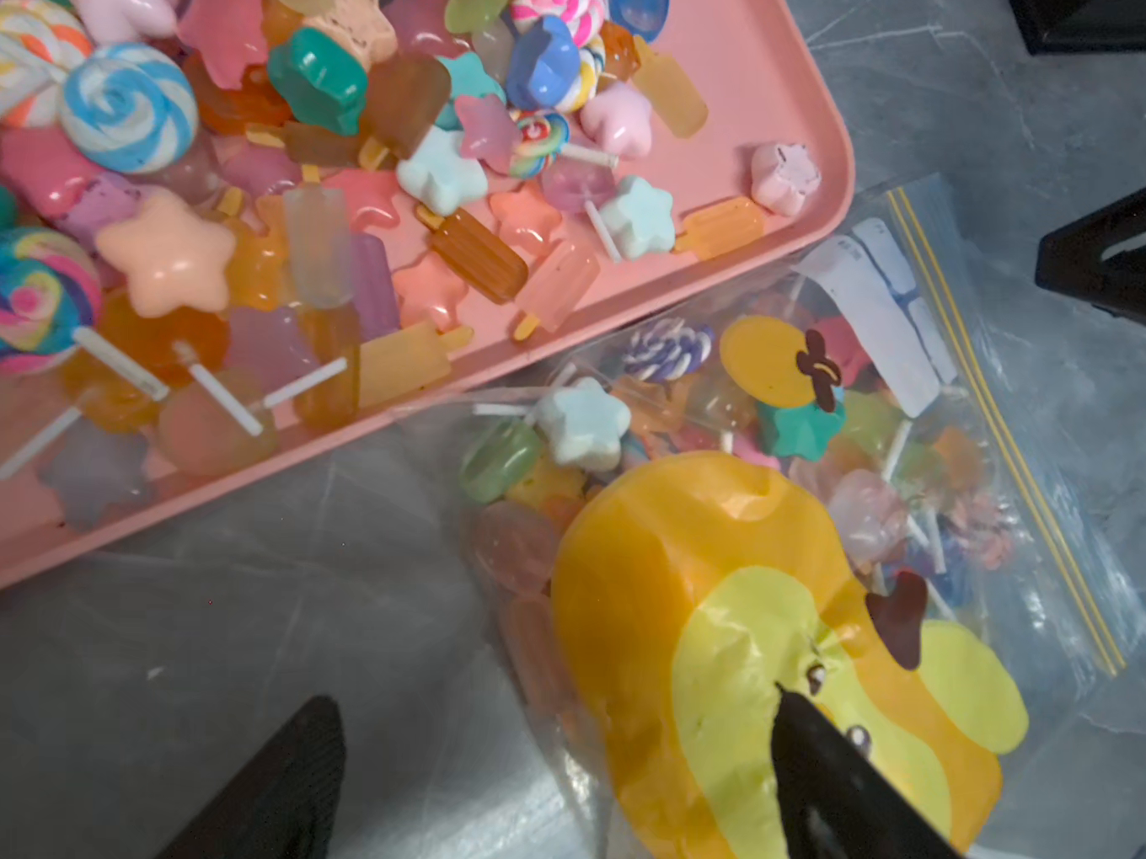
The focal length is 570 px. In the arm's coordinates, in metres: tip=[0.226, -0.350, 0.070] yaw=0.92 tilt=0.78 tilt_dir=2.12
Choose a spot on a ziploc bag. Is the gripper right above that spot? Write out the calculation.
Ziploc bag: pixel (766, 482)
Spot straight below the gripper: (493, 669)
Gap right in the picture ~ 0.057 m
Gap up in the picture ~ 0.041 m
Picture right, in the arm's axes = (cos(yaw), sin(yaw)) = (cos(0.92), sin(0.92)) = (0.606, 0.796)
Picture up, in the arm's axes = (-sin(yaw), cos(yaw)) = (-0.796, 0.606)
Move = gap right * picture right + gap up * picture up = 0.057 * (0.606, 0.796) + 0.041 * (-0.796, 0.606) = (0.002, 0.070) m
New position = tip + move = (0.226, -0.350) + (0.002, 0.070) = (0.228, -0.280) m
Distance to move = sqrt(0.002**2 + 0.070**2) = 0.070 m
Lined up (within 0.02 m)? 0.070 >= 0.02, so no
